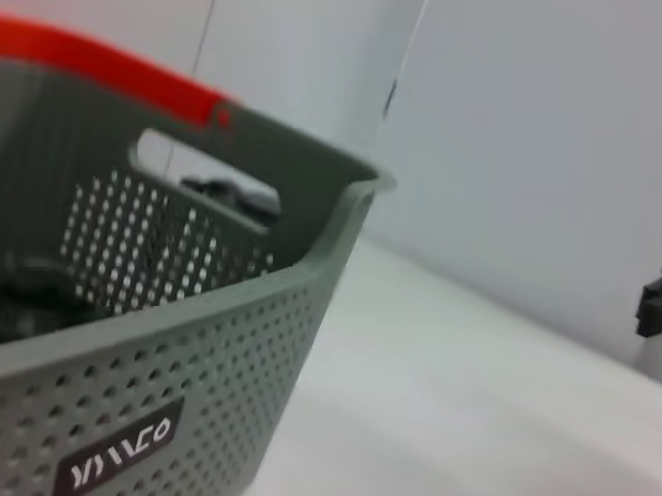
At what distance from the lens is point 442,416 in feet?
1.95

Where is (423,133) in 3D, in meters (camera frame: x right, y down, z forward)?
(0.115, -0.143, 0.940)

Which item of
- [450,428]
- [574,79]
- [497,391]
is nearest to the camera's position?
[450,428]

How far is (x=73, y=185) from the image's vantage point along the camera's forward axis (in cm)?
48.4

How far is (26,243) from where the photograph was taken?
0.49 m

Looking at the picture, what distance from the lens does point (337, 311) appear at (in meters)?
0.72

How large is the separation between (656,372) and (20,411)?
0.82m

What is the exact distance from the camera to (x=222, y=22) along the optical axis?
0.62 meters

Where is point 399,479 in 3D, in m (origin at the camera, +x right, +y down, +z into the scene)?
(0.044, 0.151, 0.490)

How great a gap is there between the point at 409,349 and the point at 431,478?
7.78 inches

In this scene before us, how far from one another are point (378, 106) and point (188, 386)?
701mm

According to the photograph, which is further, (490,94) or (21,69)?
(490,94)

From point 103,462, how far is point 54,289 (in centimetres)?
26.3

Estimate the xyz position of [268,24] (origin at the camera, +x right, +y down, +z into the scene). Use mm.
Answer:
(-55, -199, 669)

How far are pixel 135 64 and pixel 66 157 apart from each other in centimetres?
7.5

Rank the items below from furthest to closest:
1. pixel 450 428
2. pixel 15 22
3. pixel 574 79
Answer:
1. pixel 574 79
2. pixel 450 428
3. pixel 15 22

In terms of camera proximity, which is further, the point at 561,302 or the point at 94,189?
the point at 561,302

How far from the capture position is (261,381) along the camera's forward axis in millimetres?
342

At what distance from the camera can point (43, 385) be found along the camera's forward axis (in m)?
0.21

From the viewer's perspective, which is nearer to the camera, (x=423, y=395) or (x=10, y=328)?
(x=10, y=328)

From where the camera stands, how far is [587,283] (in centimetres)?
89.4

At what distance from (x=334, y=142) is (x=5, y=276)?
0.47m

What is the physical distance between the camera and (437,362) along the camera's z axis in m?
0.69
